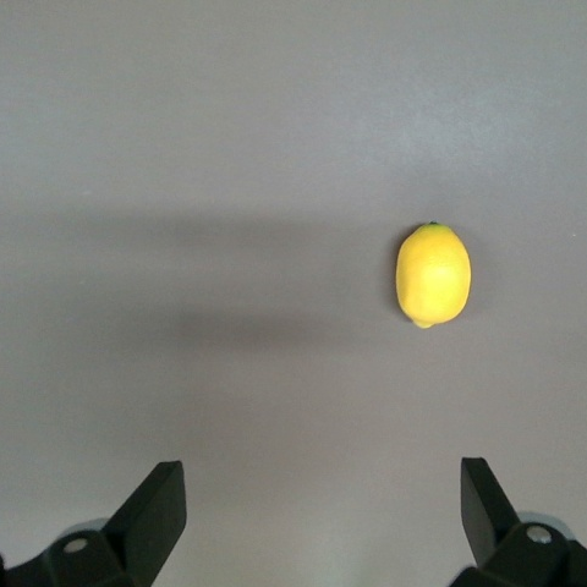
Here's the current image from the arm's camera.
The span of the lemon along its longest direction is 86 mm.
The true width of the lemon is 61 mm.
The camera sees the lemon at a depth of 384 mm.
